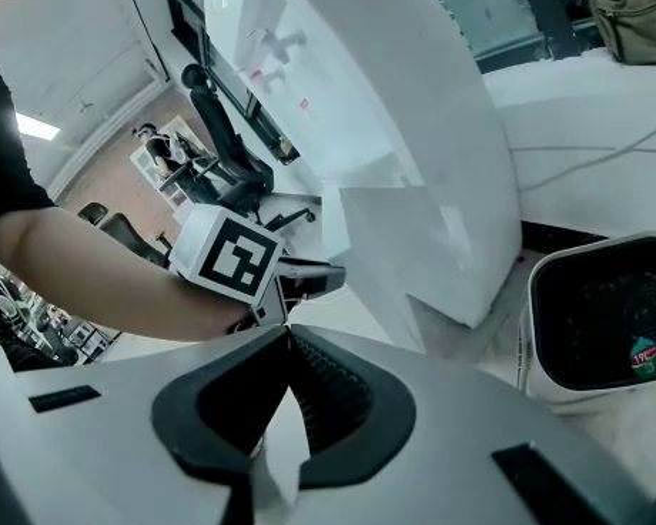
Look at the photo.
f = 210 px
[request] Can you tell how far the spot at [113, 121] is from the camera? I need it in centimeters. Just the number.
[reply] 175.0
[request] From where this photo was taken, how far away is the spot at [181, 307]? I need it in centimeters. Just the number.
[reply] 17.3
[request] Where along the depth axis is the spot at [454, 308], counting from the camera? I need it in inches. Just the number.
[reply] 18.5
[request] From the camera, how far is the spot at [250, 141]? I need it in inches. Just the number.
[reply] 85.2
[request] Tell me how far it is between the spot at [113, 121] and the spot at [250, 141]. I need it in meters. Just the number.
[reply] 2.308
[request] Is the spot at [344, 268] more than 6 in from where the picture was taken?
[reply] Yep.
